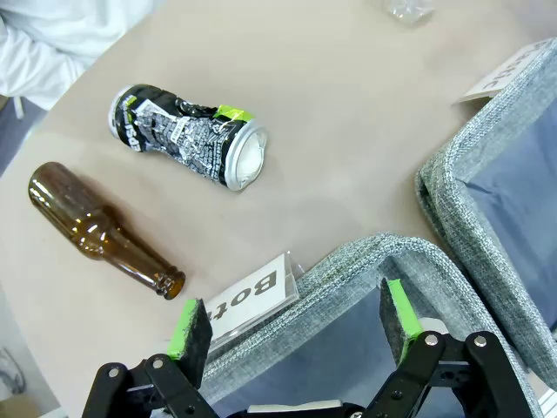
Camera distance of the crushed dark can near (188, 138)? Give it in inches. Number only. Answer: 8.9
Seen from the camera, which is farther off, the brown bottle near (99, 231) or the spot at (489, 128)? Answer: brown bottle near (99, 231)
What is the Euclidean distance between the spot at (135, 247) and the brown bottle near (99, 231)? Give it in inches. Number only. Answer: 1.4
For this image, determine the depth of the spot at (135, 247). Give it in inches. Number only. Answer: 9.3
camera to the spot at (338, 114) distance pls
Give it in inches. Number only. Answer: 10.0
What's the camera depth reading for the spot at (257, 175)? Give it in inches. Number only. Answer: 10.1
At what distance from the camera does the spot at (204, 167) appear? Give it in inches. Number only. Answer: 8.8
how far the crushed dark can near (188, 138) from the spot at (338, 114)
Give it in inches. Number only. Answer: 4.9
